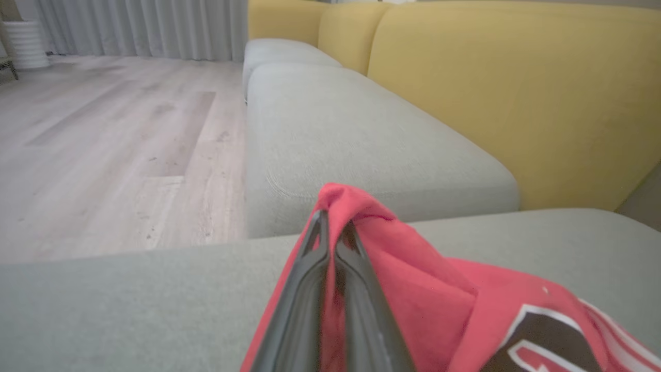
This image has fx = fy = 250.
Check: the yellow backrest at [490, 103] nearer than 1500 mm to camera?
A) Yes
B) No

A) Yes

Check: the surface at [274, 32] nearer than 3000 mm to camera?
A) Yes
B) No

A) Yes

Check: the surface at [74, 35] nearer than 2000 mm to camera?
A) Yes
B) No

B) No

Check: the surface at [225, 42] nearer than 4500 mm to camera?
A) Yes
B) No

A) Yes

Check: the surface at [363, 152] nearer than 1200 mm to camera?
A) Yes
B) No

A) Yes

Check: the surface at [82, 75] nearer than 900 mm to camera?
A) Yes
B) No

B) No

